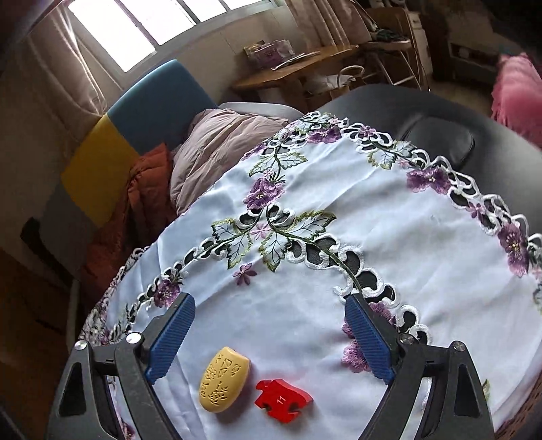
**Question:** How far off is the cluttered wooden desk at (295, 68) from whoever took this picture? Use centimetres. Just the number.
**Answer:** 59.2

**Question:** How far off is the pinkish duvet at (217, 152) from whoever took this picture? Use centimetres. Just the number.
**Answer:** 44.8

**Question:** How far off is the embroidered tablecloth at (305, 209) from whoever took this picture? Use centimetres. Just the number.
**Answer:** 24.2

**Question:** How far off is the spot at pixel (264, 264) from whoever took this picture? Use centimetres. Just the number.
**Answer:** 22.9

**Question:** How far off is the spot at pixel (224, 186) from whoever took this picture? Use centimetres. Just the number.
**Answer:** 34.5

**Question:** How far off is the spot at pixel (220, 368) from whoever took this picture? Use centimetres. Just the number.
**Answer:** 15.9

